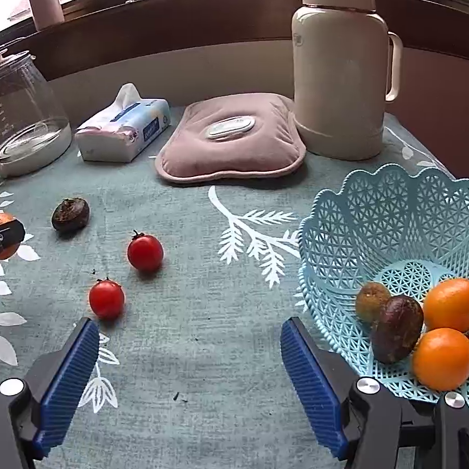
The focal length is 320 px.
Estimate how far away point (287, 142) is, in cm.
32.7
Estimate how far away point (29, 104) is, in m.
0.439
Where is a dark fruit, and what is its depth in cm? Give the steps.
Pixel: (70, 213)
Endpoints: (53, 228), (88, 203)
Apparent span = sqrt((88 - 53)**2 + (228 - 203)**2) = 43 px
Physical span ~ 4.5 cm
Distance = focal length * physical span / apparent span = 320 * 4.5 / 43 = 33.5 cm
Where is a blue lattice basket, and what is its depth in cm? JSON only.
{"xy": [398, 223], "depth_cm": 22.6}
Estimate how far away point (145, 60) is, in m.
0.545
